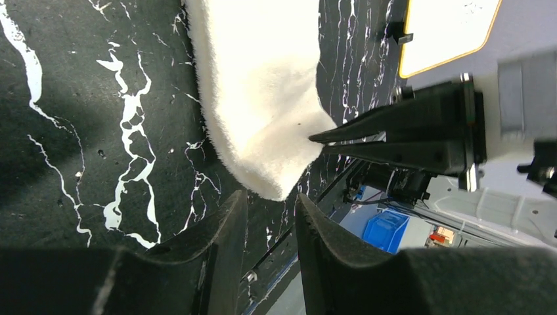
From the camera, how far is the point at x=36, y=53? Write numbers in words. one hundred twenty-eight millimetres
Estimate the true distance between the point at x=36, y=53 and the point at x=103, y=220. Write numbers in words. one hundred one millimetres
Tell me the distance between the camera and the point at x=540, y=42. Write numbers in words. five hundred eighty-five millimetres
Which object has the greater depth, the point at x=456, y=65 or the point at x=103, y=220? the point at x=456, y=65
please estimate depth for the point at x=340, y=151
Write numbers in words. two hundred forty-six millimetres
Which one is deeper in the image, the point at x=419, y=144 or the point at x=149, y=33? the point at x=419, y=144
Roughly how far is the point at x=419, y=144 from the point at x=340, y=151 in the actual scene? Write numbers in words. sixty-four millimetres
